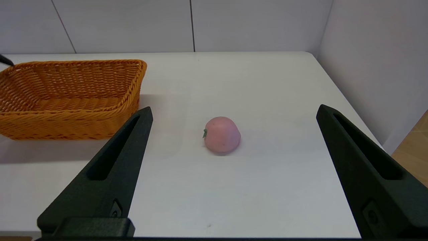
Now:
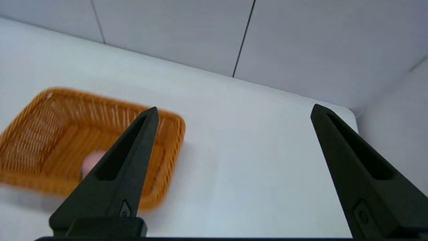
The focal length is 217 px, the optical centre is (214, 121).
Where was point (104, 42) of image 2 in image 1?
[75, 51]
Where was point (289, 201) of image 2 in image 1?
[264, 114]
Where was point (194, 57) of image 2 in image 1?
[155, 41]
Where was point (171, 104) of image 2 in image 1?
hidden
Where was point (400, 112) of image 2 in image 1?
[341, 26]
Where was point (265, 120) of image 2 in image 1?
[230, 71]
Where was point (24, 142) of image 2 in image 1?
out of view
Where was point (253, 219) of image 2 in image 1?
hidden
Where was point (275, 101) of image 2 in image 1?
[236, 59]
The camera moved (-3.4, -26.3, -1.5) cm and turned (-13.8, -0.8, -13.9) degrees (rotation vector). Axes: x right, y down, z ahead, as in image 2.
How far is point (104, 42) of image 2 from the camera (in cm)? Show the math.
In image 1: (75, 51)
Lens distortion: small
With the camera's turn undone = (75, 51) rotated by (13.8, 0.8, 13.9) degrees = (91, -49)
Parallax in y = -49 − 42 = -91 px
Pixels from centre = -49 − 121 = -170 px
Depth = (focal length × move down − pixels from centre × move ahead) ÷ parallax = (217 × (-26.3) − (-170) × (-1.5)) ÷ (-91) = (-5707.1 − 255) ÷ (-91) = -5962.1 ÷ (-91) = 65.5 cm
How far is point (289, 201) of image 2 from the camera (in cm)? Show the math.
In image 1: (264, 114)
Lens distortion: small
With the camera's turn undone = (264, 114) rotated by (13.8, 0.8, 13.9) degrees = (275, 74)
Parallax in y = 74 − 201 = -127 px
Pixels from centre = 74 − 121 = -47 px
Depth = (focal length × move down − pixels from centre × move ahead) ÷ parallax = (217 × (-26.3) − (-47) × (-1.5)) ÷ (-127) = (-5707.1 − 70.5) ÷ (-127) = -5777.6 ÷ (-127) = 45.5 cm
